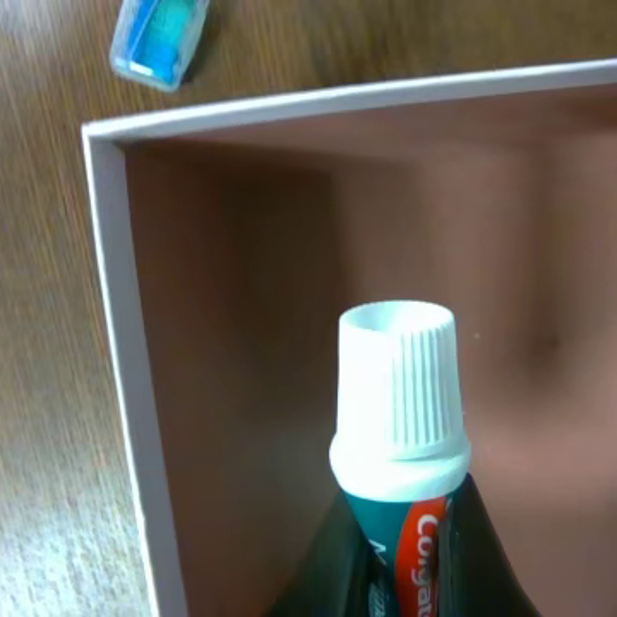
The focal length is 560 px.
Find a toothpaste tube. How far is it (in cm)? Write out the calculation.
Position in the image: (398, 453)
Endpoints: (331, 459), (468, 459)
Apparent size = 468 - 331 = 137 px
True size ≈ 2.0 cm
Distance = focal length · true size / apparent size = 560 · 2.0 / 137 = 8.2 cm
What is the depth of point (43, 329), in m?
0.209
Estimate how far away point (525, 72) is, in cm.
11.0
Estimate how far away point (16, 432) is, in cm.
21.3
